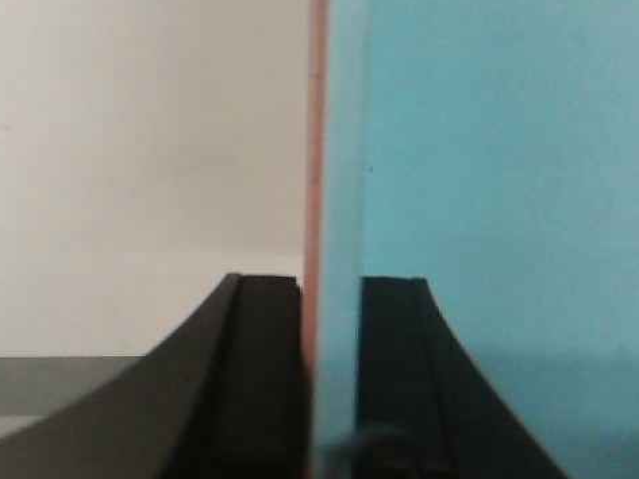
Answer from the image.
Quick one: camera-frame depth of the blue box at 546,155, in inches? Approx. 7.3 inches
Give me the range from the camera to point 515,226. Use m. Approx. 0.190 meters
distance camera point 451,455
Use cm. Approx. 7.4 centimeters
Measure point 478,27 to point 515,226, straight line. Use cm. Approx. 5.7 centimeters
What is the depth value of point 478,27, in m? Approx. 0.185 meters
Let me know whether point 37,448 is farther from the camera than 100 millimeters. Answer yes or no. No
